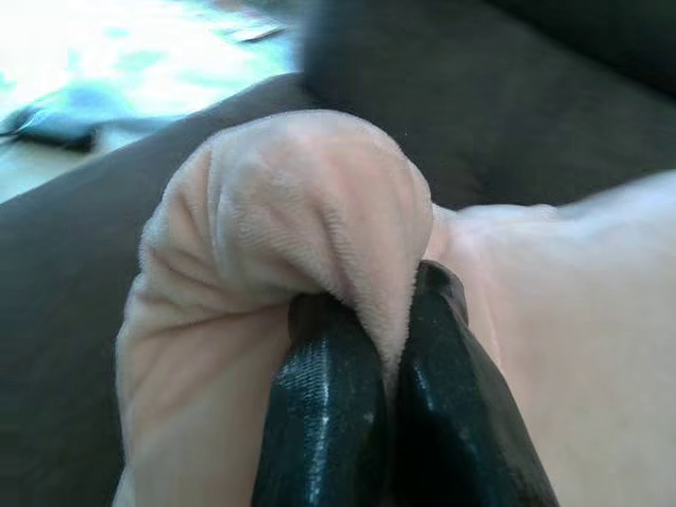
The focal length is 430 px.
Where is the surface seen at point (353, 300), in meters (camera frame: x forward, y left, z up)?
(0.066, -0.002, -0.008)

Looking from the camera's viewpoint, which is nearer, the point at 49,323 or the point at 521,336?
the point at 521,336

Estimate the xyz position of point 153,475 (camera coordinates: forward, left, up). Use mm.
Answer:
(103, 46, -55)

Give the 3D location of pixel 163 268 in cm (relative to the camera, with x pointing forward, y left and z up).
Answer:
(10.8, 4.5, -0.5)

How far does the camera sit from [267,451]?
2.17 inches

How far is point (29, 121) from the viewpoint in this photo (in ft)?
2.644

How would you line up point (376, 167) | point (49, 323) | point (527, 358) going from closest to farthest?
point (376, 167), point (527, 358), point (49, 323)

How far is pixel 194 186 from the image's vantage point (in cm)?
9.5

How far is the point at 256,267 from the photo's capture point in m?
0.080

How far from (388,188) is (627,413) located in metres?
0.076

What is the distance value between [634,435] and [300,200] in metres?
0.089

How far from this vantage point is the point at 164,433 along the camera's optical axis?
0.107 metres

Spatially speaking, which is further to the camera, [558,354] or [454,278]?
[558,354]

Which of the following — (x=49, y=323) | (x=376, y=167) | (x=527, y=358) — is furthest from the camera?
(x=49, y=323)

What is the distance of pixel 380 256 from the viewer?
6.7 cm

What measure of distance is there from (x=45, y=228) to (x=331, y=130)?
301mm

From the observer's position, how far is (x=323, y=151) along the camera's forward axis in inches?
2.89

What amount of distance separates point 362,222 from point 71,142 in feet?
3.065

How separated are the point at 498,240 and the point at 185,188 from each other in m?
0.086

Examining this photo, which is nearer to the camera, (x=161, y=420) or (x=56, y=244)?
(x=161, y=420)

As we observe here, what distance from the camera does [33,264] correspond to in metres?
0.273

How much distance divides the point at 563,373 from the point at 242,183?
0.272ft

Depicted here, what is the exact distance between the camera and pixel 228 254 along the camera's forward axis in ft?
0.272
